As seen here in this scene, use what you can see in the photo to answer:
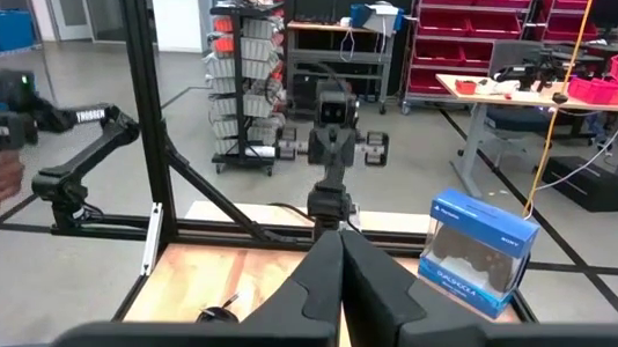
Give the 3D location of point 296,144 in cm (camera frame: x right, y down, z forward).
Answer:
(-2.0, -4.8, 61.2)

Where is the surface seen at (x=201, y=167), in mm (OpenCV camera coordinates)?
(-837, -49, 2878)

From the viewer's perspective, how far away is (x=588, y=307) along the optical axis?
180.7cm

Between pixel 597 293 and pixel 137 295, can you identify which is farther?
pixel 597 293

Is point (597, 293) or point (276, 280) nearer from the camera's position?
point (276, 280)

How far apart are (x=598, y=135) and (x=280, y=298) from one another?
433.7 centimetres

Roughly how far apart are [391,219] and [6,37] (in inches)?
140.86

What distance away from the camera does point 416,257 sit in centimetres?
82.8

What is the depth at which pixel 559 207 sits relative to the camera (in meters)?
2.660

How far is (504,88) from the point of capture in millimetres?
2509

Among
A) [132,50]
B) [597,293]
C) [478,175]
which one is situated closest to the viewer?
[132,50]

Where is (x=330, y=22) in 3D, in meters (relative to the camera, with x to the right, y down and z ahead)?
(0.234, -1.671, 4.139)

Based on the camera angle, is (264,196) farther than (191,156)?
No

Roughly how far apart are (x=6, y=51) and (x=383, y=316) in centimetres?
397.7

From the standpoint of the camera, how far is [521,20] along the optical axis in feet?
13.318

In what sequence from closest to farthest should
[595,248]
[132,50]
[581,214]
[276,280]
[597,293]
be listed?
[132,50] → [276,280] → [597,293] → [595,248] → [581,214]

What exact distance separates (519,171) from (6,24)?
440.0 centimetres

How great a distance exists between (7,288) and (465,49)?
4.473 m

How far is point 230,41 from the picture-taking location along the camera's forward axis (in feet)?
8.456

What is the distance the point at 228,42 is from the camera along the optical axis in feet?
8.460

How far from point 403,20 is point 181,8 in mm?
3243

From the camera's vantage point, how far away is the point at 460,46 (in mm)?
4149

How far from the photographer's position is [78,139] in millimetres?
3451
